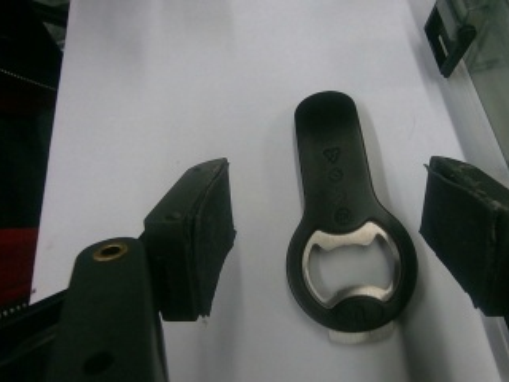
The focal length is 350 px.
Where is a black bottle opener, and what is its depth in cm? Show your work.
Position in the image: (347, 218)
Edges: (296, 133), (377, 327)
Size in pixels = sqrt((377 - 296)^2 + (327 - 133)^2) = 210 px
Physical size: about 7.9 cm
Distance from the camera = focal length * physical size / size in pixels = 350 * 7.9 / 210 = 13.2 cm
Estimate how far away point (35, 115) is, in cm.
29.3
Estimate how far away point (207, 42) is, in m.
0.181
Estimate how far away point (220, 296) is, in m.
0.129
